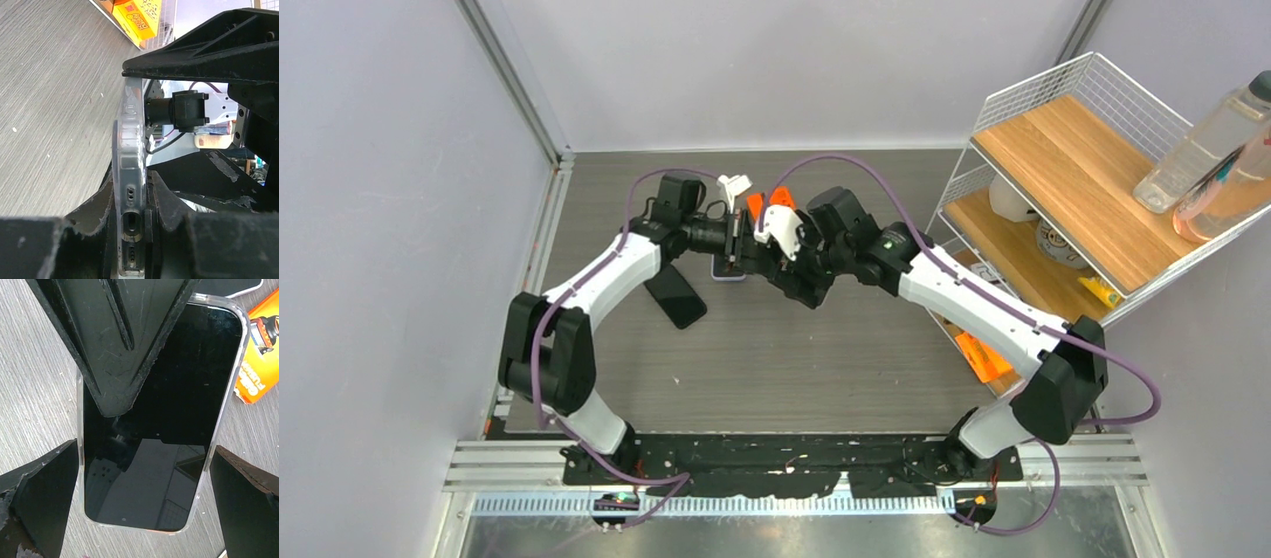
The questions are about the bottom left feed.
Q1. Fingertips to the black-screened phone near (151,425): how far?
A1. Around 21 mm to the black-screened phone near (151,425).

